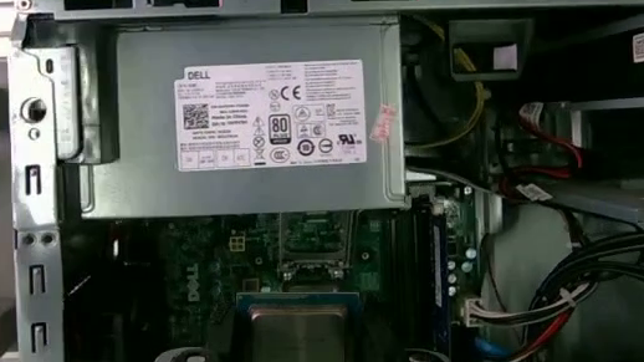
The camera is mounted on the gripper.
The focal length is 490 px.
- deeper object, the cpu at pixel column 300, row 357 vs the socket at pixel column 312, row 255: socket
- width across the power supply at pixel column 245, row 125 (centimeters): 7.8
- distance from camera to the power supply at pixel column 245, row 125 (centimeters): 20.3
- est. length of the power supply at pixel column 245, row 125 (centimeters): 11.7
